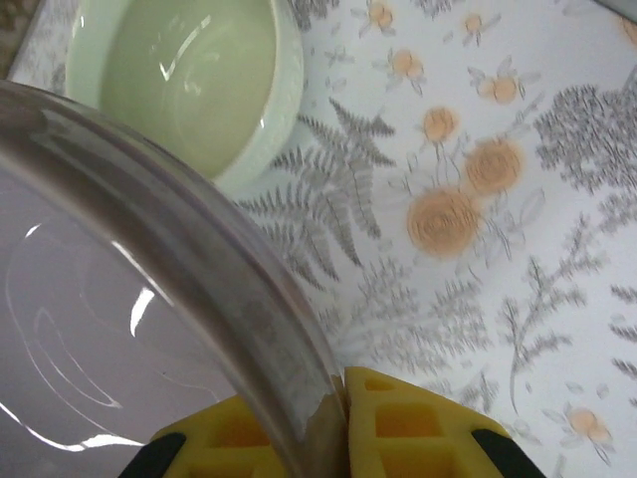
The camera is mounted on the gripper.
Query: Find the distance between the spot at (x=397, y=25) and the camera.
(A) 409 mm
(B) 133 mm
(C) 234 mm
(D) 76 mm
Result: (C) 234 mm
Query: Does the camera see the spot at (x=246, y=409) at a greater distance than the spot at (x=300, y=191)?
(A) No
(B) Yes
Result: (A) No
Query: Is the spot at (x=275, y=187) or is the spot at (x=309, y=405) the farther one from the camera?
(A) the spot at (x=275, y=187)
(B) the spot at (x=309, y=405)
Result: (A) the spot at (x=275, y=187)
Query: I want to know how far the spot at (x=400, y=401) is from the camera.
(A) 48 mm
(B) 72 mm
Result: (B) 72 mm
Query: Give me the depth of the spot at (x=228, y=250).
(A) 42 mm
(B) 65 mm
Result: (B) 65 mm
